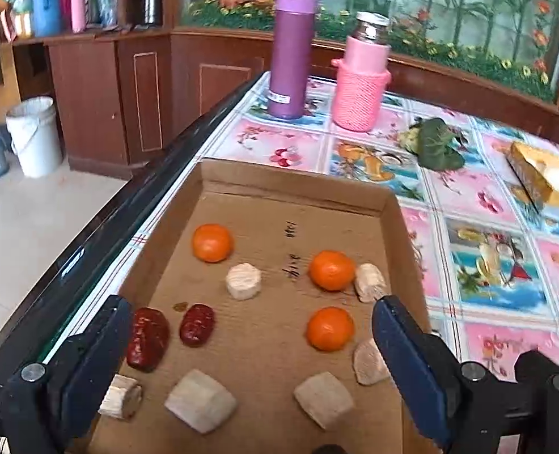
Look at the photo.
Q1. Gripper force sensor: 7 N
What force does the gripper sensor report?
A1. The gripper sensor reports a force of 7 N.

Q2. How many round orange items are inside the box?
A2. There are three round orange items inside the box.

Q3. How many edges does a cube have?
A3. A cube has twelve edges.

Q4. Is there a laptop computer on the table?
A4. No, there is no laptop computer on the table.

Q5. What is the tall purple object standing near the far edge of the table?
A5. It appears to be a purple bottle or flask.

Q6. Need depth of the cardboard tray located at x=295, y=185 from the camera. [centimeters] Roughly is fine. Answer in a sentence.
A6. It's about 35 centimetres away.

